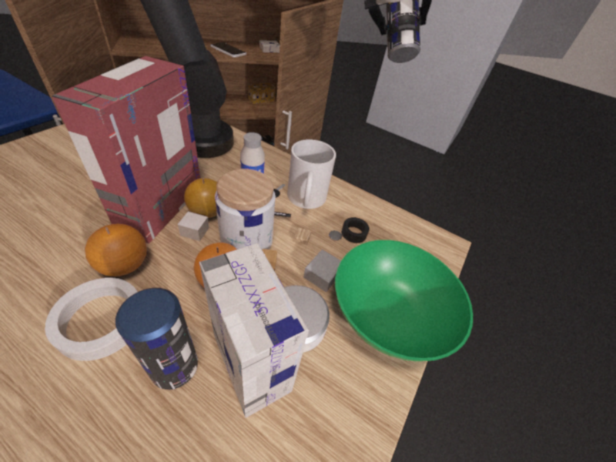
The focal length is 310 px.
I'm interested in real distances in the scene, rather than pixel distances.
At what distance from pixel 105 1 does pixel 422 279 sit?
151.5 centimetres

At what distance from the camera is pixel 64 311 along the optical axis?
1.249 feet

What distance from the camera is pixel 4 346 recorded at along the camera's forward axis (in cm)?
36.2

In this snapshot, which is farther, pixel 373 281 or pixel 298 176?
pixel 298 176

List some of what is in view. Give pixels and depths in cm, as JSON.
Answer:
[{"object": "box", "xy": [253, 326], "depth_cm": 24.9}, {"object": "mug", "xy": [310, 172], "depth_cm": 52.5}]

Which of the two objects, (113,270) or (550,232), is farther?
(550,232)

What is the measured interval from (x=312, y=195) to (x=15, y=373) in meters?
0.459

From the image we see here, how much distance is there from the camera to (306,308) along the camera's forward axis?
407mm

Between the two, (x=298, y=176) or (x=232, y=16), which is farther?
(x=232, y=16)

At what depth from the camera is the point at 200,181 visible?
0.513m

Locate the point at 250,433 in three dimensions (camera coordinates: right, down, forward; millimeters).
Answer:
(-62, 218, 334)

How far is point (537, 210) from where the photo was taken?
173.2cm

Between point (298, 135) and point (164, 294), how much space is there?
47.99 inches

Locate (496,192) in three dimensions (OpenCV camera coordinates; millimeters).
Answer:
(1091, -221, 1801)

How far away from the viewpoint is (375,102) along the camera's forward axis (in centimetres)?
208.7

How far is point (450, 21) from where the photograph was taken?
162.7cm

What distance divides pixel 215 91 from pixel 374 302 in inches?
18.49

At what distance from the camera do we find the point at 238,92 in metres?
1.655
